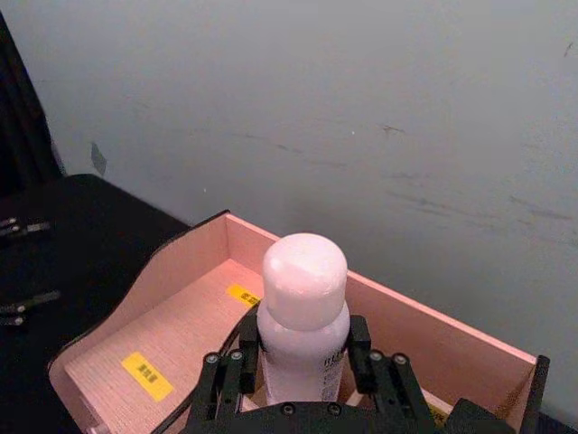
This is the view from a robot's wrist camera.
Input: How far is the surface at column 129, row 124 from the surface at column 354, row 56 in centimetres? A rough figure will do.
Output: Estimated: 43 cm.
Input: Range to the surface at column 354, row 56 in centimetres? A rough figure will do.
Output: The depth is 30 cm.
Input: Checking: how far is the surface at column 305, row 53 from my camera right now in centimetres? A rough figure will do.
Output: Roughly 32 cm from the viewpoint.
